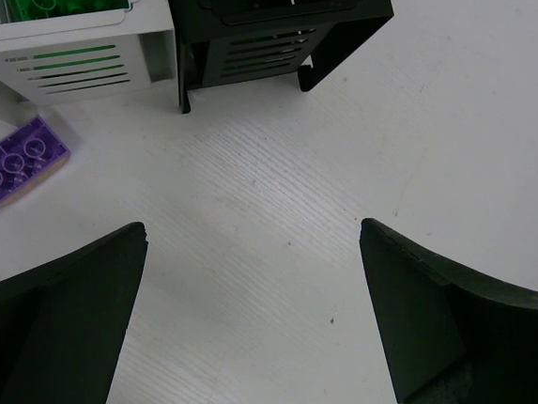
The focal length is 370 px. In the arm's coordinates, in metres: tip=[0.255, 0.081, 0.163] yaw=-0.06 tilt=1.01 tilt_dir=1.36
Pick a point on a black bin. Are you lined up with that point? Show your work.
Black bin: at (274, 10)
Spot straight below the gripper: (217, 228)
Offset right in the image ≈ 0.013 m
Offset up in the image ≈ 0.100 m
Image right, in the arm's axes = (cos(yaw), sin(yaw)) = (cos(-0.06), sin(-0.06)) = (0.998, -0.060)
Image up, in the arm's axes = (-sin(yaw), cos(yaw)) = (0.060, 0.998)
Move = offset right · image right + offset up · image up = 0.013 · (0.998, -0.060) + 0.100 · (0.060, 0.998) = (0.019, 0.099) m
New position = tip + move = (0.255, 0.081) + (0.019, 0.099) = (0.274, 0.180) m
Distance to move = √(0.019² + 0.099²) = 0.101 m
Lined up (within 0.02 m)? 0.101 ≥ 0.02, so no
